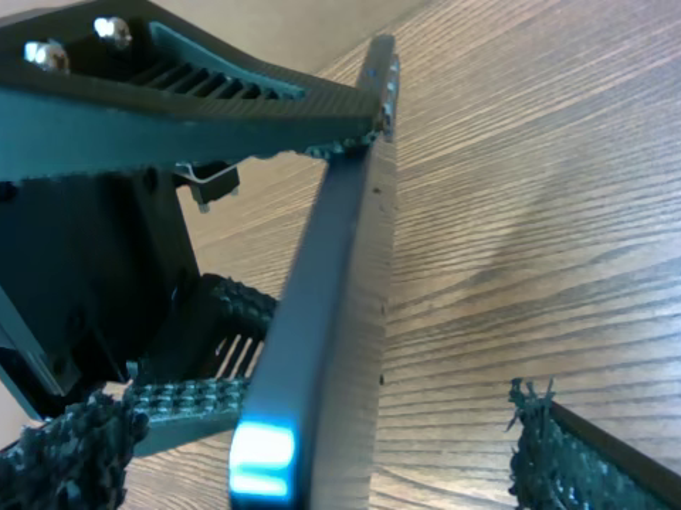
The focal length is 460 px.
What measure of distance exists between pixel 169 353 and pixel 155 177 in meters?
0.058

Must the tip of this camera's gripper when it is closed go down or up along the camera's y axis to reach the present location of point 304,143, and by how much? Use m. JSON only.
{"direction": "up", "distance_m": 0.055}

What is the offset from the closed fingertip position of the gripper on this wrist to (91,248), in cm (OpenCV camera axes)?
(-6.7, -3.6, 3.2)

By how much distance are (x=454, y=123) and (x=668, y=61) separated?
0.129 meters

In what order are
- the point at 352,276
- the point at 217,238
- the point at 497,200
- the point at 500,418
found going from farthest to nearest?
1. the point at 217,238
2. the point at 497,200
3. the point at 500,418
4. the point at 352,276

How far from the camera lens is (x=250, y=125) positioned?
0.082 meters

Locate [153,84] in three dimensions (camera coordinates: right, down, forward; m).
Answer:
(-0.040, -0.036, 0.096)

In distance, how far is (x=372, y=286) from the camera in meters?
0.087

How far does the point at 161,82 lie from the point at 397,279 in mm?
254

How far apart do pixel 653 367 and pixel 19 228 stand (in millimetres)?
252

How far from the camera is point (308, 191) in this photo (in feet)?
1.419

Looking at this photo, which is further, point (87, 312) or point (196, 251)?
point (196, 251)

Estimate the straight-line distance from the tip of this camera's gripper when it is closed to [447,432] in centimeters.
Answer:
20.3

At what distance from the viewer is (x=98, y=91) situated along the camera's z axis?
78 mm

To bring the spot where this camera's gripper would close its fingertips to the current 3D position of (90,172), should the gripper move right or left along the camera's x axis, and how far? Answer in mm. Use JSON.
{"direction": "left", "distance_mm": 43}

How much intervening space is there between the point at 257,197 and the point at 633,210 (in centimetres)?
34.9

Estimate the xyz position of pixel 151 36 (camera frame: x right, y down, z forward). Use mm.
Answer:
(-44, -51, 105)

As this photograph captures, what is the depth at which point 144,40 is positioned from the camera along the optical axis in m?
0.104

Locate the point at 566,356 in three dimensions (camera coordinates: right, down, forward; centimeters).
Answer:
(11.8, 5.3, 24.2)

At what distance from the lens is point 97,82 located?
8.1cm

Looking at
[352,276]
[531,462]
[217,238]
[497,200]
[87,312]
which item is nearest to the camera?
[352,276]

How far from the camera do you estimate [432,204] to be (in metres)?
0.330

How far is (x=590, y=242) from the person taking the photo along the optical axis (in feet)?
0.820

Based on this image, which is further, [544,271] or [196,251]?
[196,251]

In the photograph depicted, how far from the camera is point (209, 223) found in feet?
1.802

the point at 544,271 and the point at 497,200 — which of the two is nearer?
the point at 544,271

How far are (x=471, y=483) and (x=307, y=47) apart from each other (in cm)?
40.5
